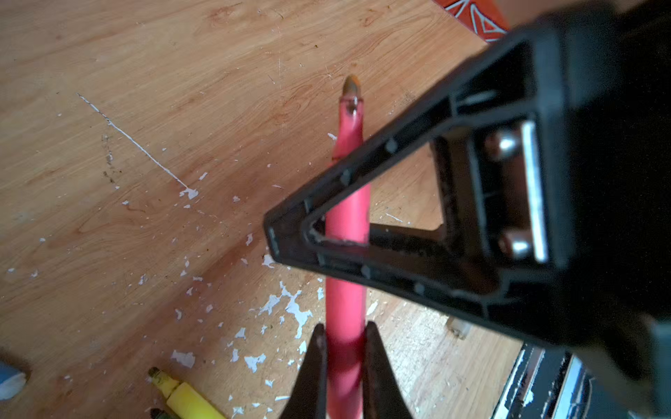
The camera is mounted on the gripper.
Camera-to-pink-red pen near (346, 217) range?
0.073m

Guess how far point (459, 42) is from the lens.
0.429m

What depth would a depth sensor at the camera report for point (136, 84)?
0.280m

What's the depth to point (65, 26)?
0.293m

